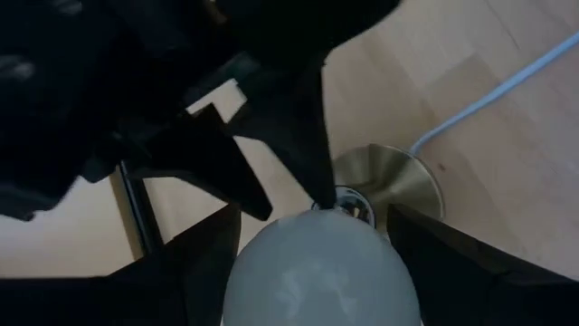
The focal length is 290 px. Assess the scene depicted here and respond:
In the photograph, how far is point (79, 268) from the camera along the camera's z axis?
0.513 metres

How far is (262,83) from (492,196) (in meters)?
0.188

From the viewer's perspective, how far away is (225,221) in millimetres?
87

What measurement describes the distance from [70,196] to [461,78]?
25.14 inches

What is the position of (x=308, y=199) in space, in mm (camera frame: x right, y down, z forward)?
(16, 33, 279)

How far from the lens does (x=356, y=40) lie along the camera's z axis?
0.254 metres

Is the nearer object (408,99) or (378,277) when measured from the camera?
(378,277)

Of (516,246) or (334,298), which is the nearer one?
(334,298)

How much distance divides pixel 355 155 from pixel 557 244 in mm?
143

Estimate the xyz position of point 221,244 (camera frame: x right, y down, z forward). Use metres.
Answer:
(-0.019, 0.021, 0.079)

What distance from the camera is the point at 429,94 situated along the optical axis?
224mm

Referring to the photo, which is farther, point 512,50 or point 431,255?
point 512,50

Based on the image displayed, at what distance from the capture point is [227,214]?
0.305ft

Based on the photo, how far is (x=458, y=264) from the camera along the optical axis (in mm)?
70

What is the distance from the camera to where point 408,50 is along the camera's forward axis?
0.761 feet

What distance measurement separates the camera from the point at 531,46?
0.192m

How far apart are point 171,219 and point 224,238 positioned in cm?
33.7

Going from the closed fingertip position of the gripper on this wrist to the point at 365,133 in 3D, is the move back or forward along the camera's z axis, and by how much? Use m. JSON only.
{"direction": "forward", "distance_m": 0.141}

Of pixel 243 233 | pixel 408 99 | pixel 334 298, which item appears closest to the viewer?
pixel 334 298

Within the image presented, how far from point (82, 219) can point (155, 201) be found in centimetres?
21.1

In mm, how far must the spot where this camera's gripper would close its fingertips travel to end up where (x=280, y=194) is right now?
188

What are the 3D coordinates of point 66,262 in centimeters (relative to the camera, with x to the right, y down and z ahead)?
(-42.0, 18.1, 54.0)

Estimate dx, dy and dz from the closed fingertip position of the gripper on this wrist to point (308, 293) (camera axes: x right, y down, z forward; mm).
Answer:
(-6, 14, -35)

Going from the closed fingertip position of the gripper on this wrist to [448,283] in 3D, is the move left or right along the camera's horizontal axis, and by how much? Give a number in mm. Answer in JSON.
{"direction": "right", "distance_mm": 30}

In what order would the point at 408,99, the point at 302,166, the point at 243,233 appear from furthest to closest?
the point at 243,233
the point at 408,99
the point at 302,166

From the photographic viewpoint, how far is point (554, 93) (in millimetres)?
186
